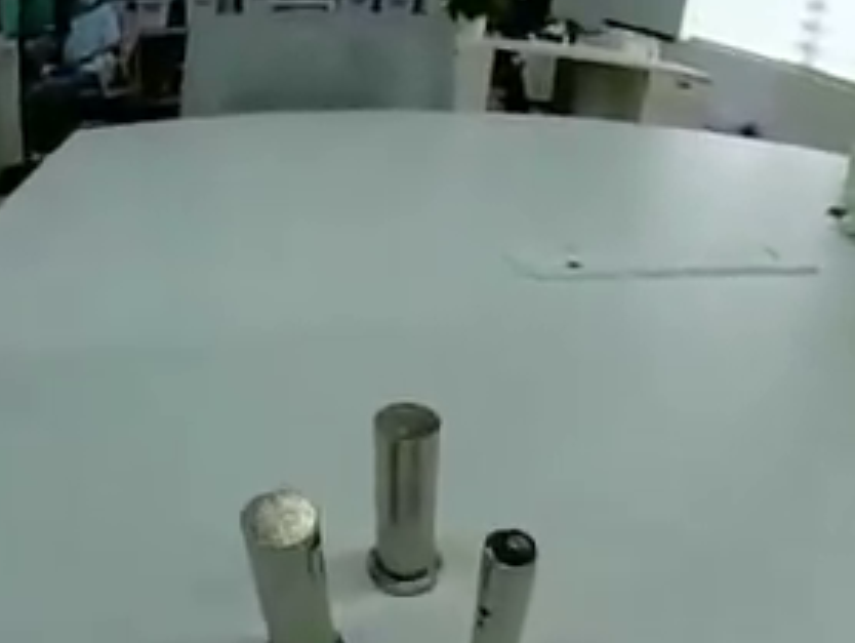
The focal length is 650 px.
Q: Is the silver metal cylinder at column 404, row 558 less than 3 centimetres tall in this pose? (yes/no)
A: no
